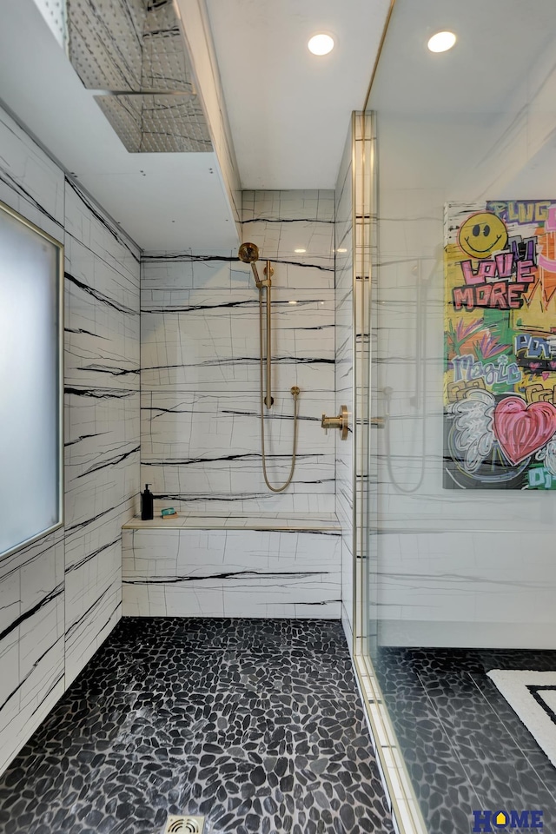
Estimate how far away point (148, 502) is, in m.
2.342
